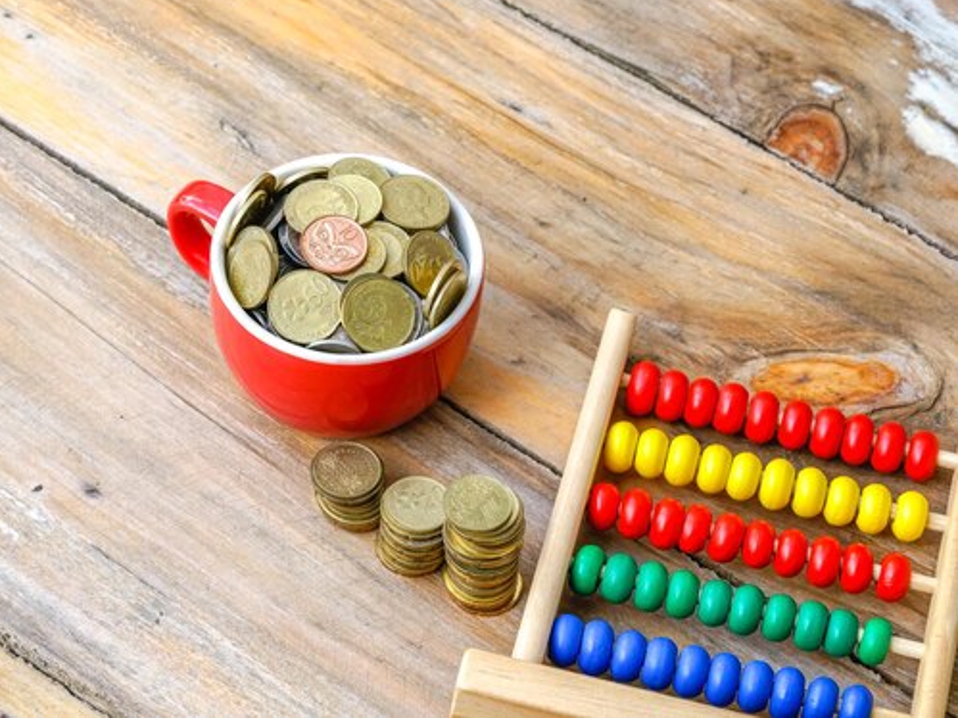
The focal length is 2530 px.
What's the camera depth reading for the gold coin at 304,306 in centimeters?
76 centimeters
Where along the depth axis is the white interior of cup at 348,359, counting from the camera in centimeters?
75 centimeters
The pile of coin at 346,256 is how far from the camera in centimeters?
77 centimeters
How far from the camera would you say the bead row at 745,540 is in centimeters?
77 centimeters
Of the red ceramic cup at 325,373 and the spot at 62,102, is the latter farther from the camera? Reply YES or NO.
YES
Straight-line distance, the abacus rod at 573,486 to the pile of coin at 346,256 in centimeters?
10 centimeters
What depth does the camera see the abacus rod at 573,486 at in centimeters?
77 centimeters
